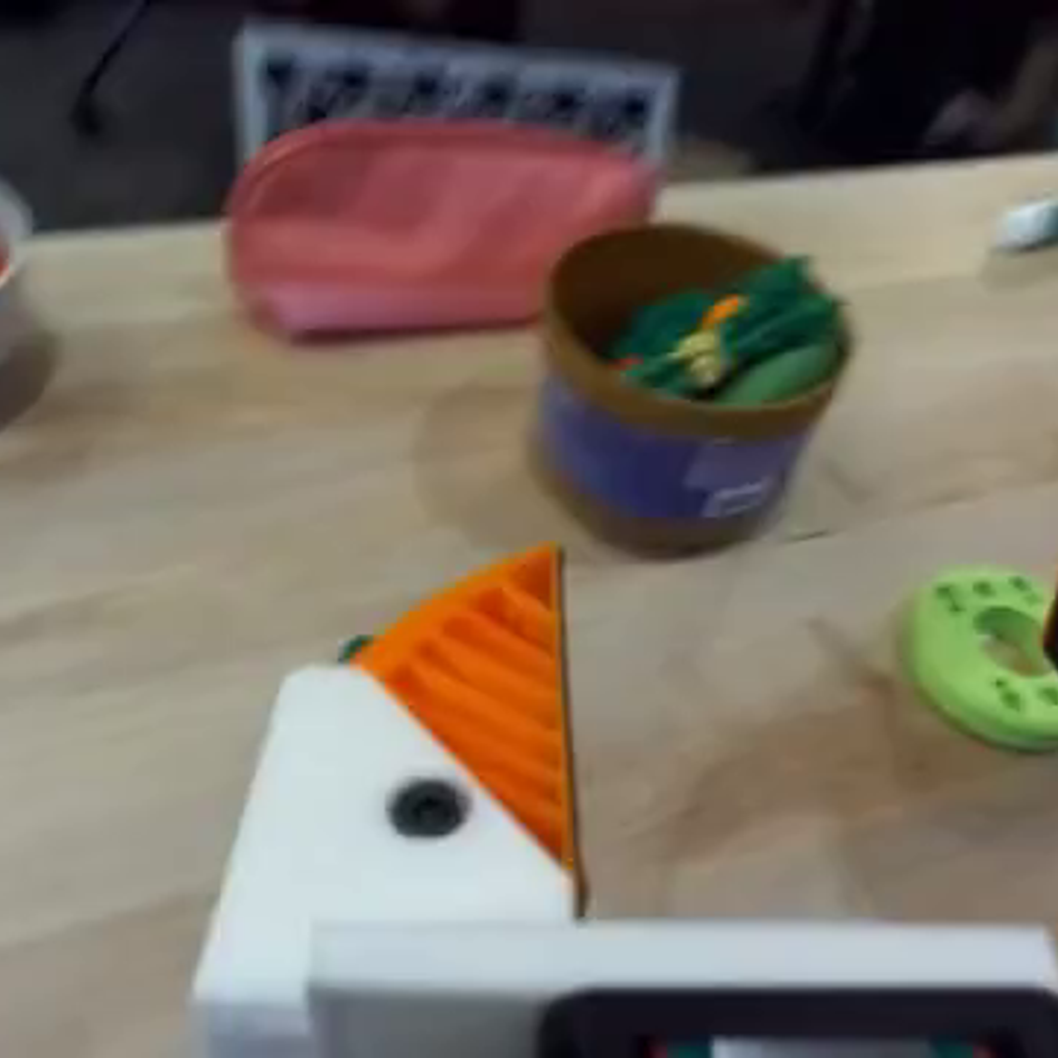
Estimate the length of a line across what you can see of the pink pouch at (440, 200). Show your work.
True span ≈ 10.5 cm
Endpoints: (440, 121), (440, 327)
Span in pixels = 327 - 121 = 206 px
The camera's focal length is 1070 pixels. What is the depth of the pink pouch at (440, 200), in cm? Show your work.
Depth = focal length · true span / span in pixels = 1070 · 10.5 / 206 = 54.5 cm
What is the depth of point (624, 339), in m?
0.53
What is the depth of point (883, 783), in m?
0.43
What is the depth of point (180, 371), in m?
0.54
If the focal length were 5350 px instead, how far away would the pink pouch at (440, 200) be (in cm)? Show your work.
Depth = focal length · true span / span in pixels = 5350 · 10.5 / 206 = 272.7 cm
